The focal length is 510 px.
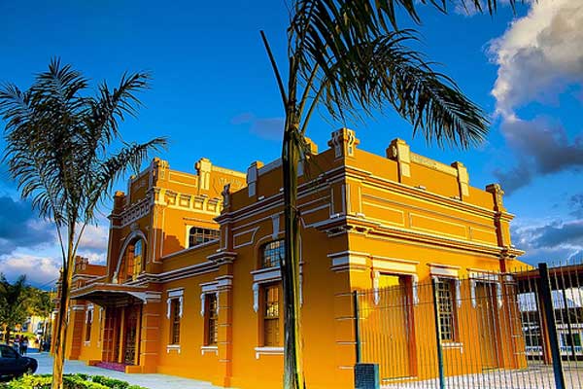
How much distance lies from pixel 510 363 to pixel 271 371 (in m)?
6.36

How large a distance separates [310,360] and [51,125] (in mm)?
7655

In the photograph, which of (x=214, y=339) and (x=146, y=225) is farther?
(x=146, y=225)

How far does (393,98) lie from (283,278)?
2.47 m

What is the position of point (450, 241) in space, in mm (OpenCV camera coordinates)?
(4537, 1346, 14672)

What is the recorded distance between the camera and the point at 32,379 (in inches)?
453

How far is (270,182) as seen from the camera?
1487 centimetres

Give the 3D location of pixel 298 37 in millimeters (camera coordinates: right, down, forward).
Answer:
(77, -1660, 5434)

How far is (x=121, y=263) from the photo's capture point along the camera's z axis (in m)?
25.7

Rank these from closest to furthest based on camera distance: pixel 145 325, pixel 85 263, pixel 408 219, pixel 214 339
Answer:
pixel 408 219 → pixel 214 339 → pixel 145 325 → pixel 85 263

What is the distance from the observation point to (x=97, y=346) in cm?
2617

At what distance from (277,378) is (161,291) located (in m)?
9.59

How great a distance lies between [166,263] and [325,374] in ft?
38.1

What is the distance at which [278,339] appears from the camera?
1380 centimetres

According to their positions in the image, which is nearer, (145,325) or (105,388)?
(105,388)

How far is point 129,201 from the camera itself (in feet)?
85.3

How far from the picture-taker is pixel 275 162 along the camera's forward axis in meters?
14.8

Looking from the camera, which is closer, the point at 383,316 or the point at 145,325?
the point at 383,316

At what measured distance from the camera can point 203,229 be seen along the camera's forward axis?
23.9 metres

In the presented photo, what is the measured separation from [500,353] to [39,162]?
13.3 metres

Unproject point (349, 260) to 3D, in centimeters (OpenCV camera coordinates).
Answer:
(130, 147, 1154)

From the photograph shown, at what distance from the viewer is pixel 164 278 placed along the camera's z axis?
21.3 m

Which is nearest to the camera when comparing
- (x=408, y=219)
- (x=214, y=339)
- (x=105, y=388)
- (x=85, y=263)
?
(x=105, y=388)
